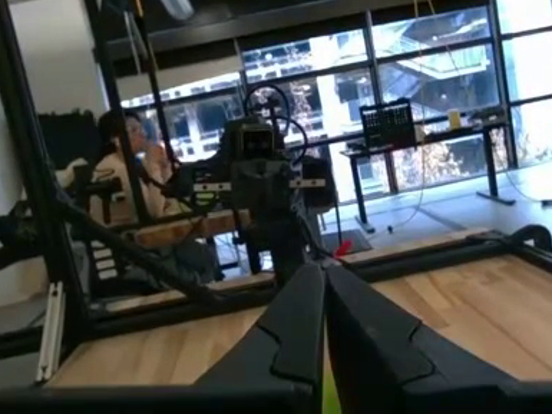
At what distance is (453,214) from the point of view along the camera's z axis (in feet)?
14.657

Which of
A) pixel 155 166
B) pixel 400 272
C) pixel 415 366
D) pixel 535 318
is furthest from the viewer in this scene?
pixel 155 166

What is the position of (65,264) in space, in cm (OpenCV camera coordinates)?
(-34.3, 9.3, 76.7)

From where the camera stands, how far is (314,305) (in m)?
0.083

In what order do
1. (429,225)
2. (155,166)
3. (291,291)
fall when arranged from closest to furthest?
(291,291), (155,166), (429,225)

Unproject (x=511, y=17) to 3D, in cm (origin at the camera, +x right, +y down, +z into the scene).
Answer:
(237.9, -191.4, 461.1)

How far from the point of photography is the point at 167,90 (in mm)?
4643

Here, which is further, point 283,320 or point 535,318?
point 535,318

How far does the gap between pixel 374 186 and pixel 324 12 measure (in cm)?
182.7

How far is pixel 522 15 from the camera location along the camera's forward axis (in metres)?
4.607

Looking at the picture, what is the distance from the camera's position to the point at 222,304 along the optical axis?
786mm

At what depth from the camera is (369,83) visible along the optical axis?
4.704 meters

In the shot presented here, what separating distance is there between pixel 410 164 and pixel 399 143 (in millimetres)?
447

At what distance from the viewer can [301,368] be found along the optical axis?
0.202ft

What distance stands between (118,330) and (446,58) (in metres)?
4.699

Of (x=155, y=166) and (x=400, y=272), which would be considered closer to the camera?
(x=400, y=272)

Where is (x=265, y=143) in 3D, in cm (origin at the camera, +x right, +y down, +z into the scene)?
(-1.3, -8.2, 61.0)

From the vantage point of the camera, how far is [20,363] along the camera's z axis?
0.789 meters

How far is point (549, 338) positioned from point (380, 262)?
355 mm

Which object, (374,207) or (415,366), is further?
(374,207)

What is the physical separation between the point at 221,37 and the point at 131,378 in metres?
4.420

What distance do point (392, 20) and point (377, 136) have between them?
1211 mm

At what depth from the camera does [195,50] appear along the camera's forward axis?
4621mm
